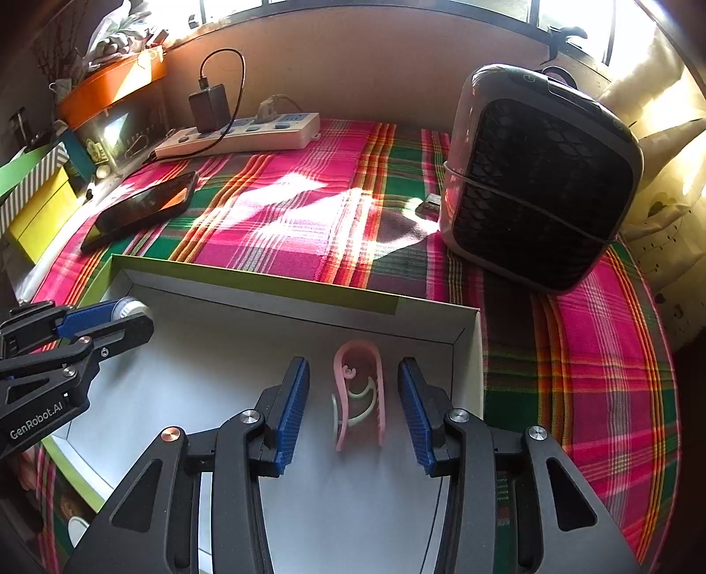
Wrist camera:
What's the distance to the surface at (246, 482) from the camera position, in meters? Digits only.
0.052
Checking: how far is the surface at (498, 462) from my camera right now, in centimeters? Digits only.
6.3
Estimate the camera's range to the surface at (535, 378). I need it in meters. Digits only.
0.128
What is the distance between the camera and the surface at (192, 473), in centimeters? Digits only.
6.1
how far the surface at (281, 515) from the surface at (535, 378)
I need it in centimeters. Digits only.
15.4
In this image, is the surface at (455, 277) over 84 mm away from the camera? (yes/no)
yes
